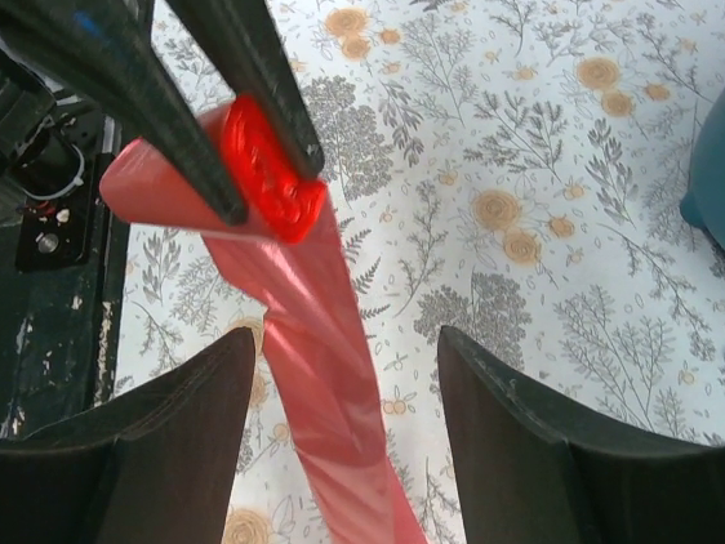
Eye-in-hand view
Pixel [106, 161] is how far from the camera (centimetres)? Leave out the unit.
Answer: 51.2
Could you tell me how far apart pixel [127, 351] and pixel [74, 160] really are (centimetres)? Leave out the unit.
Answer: 20.1
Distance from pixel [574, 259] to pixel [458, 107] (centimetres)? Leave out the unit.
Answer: 18.4
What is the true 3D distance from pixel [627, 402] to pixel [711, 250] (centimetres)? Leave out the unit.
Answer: 14.7
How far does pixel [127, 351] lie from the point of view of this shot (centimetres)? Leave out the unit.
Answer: 42.2
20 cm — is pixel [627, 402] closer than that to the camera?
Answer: No.
